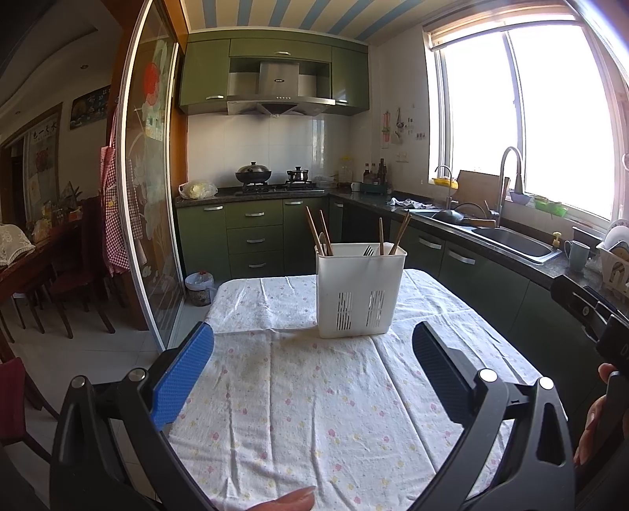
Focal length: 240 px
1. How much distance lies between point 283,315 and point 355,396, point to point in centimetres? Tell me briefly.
Point 283,315 and point 355,396 sit about 23.8 centimeters from each other.
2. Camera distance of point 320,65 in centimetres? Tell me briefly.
In this image, the depth of point 320,65 is roughly 180.5 centimeters.
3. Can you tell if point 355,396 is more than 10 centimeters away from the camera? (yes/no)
Yes
